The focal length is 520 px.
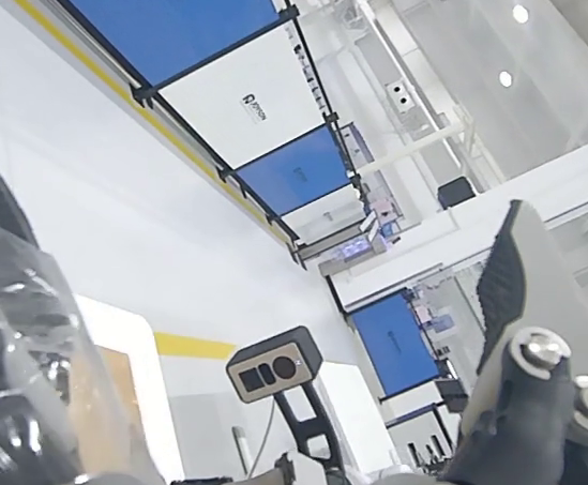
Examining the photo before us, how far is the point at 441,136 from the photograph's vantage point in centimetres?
957.0

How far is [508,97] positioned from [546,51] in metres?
1.059

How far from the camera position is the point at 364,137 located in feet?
31.491

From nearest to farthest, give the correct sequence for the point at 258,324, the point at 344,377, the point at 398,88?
the point at 344,377
the point at 258,324
the point at 398,88

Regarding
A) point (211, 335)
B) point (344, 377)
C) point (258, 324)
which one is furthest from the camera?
point (258, 324)

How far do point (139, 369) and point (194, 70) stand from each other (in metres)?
2.837

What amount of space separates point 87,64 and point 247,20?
1015mm

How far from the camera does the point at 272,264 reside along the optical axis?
5192mm

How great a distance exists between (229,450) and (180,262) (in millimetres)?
996

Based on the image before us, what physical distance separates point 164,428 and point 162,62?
2.780m

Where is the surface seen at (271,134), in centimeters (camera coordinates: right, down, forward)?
(-18.2, -91.4, 425.9)

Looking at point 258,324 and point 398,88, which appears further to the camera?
point 398,88

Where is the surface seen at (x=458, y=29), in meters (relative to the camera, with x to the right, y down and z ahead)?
(3.309, -4.255, 9.992)

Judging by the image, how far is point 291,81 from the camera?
12.202 feet

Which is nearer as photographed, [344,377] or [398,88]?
[344,377]

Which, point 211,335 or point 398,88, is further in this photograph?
point 398,88

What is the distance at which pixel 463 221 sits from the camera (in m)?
8.142

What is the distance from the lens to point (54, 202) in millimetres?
1830

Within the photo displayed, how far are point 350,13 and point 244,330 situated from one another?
8.138m

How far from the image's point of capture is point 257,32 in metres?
3.138

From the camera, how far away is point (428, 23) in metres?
10.097

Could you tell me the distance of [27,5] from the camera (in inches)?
86.42

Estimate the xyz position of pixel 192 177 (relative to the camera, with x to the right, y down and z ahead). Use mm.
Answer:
(-752, -487, 3760)
